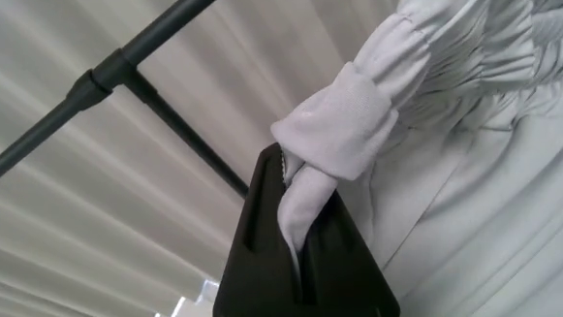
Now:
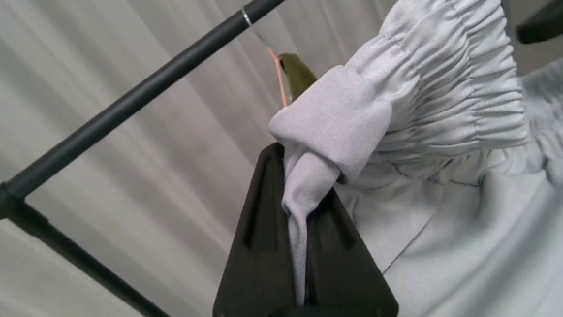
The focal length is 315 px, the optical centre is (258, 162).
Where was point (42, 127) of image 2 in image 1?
[138, 2]
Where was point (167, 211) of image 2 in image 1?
[250, 100]
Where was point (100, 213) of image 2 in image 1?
[189, 95]
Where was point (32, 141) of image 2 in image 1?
[130, 16]
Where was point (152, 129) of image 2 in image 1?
[243, 12]
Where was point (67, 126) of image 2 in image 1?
[161, 2]
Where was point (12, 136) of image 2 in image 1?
[113, 10]
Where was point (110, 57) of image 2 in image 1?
out of view
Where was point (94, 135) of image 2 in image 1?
[200, 4]
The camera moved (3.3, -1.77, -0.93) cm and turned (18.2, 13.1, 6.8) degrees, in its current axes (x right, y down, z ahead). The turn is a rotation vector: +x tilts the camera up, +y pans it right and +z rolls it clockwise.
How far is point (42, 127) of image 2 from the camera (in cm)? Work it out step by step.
In image 1: (138, 2)
Lens distortion: small
With the camera's turn undone = (138, 2) rotated by (-18.2, -13.1, -6.8) degrees = (50, 121)
Disparity in x = 50 - 42 = 8 px, too small to triangulate
Estimated depth ≈ 82.9 cm
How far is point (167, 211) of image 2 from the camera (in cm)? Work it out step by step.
In image 1: (250, 100)
Lens distortion: small
With the camera's turn undone = (250, 100) rotated by (-18.2, -13.1, -6.8) degrees = (175, 207)
Disparity in x = 175 - 167 = 8 px, too small to triangulate
Estimated depth ≈ 110.6 cm
